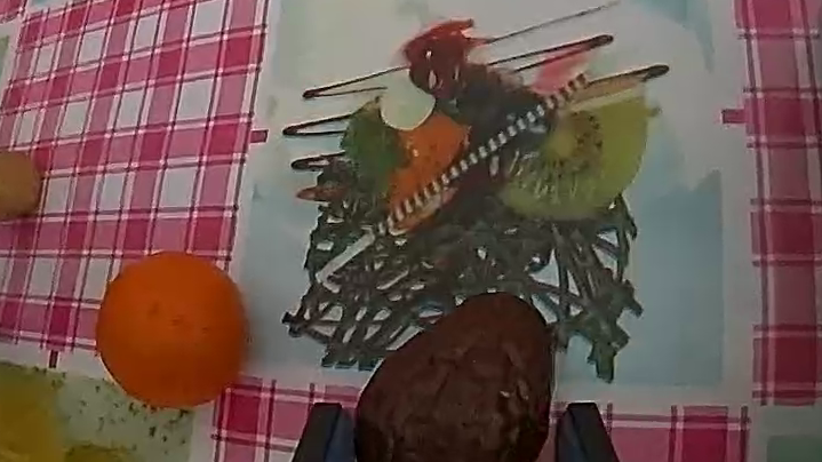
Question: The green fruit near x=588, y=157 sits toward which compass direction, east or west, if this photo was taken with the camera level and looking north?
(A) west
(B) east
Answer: B

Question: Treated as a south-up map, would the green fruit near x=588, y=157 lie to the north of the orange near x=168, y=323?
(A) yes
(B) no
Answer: B

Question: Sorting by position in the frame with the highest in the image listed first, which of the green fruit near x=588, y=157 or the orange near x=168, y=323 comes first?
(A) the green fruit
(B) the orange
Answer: A

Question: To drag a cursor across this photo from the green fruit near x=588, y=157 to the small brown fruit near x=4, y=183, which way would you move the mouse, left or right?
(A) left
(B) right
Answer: A

